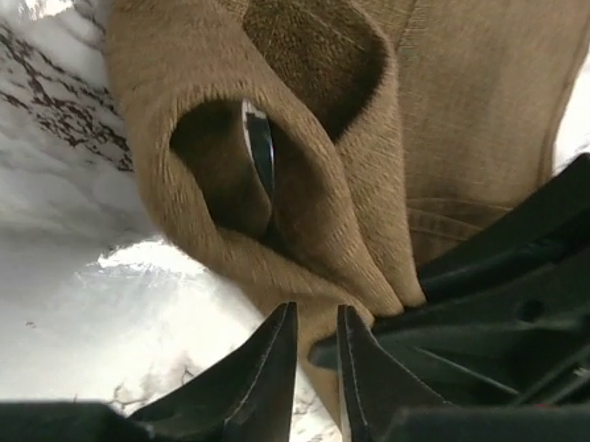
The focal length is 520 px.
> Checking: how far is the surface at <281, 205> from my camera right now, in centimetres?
15.8 cm
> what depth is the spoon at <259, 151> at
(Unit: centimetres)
16.7 cm
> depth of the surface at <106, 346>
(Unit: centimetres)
16.3 cm
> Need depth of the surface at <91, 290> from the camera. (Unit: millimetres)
154 mm
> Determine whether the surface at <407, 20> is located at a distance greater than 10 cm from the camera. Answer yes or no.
yes
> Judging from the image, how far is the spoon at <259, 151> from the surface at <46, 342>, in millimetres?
84 mm
